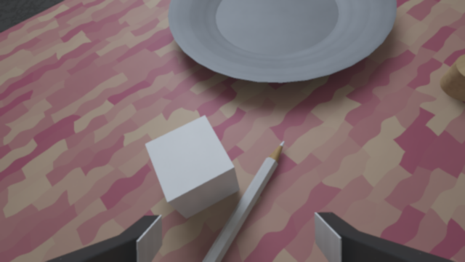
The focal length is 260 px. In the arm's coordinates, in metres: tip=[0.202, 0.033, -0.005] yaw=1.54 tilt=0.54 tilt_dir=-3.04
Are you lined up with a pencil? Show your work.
Pencil: pixel (243, 208)
Where the gripper would land: (242, 239)
Error right in the image ≈ 0.001 m
Error up in the image ≈ 0.019 m
Image right, in the arm's axes = (cos(yaw), sin(yaw)) = (cos(1.54), sin(1.54)) = (0.031, 1.000)
Image up, in the arm's axes = (-sin(yaw), cos(yaw)) = (-1.000, 0.031)
Move = error right × image right + error up × image up = 0.001 × (0.031, 1.000) + 0.019 × (-1.000, 0.031) = (-0.019, 0.002) m
Target = tip + move = (0.202, 0.033) + (-0.019, 0.002) = (0.183, 0.035) m
Distance to move = √((-0.019)² + 0.002²) = 0.019 m
Lined up (within 0.02 m)? 0.019 < 0.02, so yes
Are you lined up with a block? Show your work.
Block: pixel (192, 167)
Where the gripper would land: (242, 239)
Error right in the image ≈ -0.027 m
Error up in the image ≈ 0.037 m
Image right, in the arm's axes = (cos(yaw), sin(yaw)) = (cos(1.54), sin(1.54)) = (0.031, 1.000)
Image up, in the arm's axes = (-sin(yaw), cos(yaw)) = (-1.000, 0.031)
Move = error right × image right + error up × image up = -0.027 × (0.031, 1.000) + 0.037 × (-1.000, 0.031) = (-0.038, -0.026) m
Target = tip + move = (0.202, 0.033) + (-0.038, -0.026) = (0.164, 0.007) m
Distance to move = √((-0.038)² + (-0.026)²) = 0.046 m
Lined up (within 0.02 m)? 0.046 ≥ 0.02, so no
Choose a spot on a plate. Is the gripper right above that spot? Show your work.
Plate: pixel (280, 35)
Where the gripper would land: (242, 239)
Error right in the image ≈ 0.046 m
Error up in the image ≈ 0.202 m
Image right, in the arm's axes = (cos(yaw), sin(yaw)) = (cos(1.54), sin(1.54)) = (0.031, 1.000)
Image up, in the arm's axes = (-sin(yaw), cos(yaw)) = (-1.000, 0.031)
Move = error right × image right + error up × image up = 0.046 × (0.031, 1.000) + 0.202 × (-1.000, 0.031) = (-0.201, 0.052) m
Target = tip + move = (0.202, 0.033) + (-0.201, 0.052) = (0.001, 0.085) m
Distance to move = √((-0.201)² + 0.052²) = 0.208 m
Lined up (within 0.02 m)? 0.208 ≥ 0.02, so no
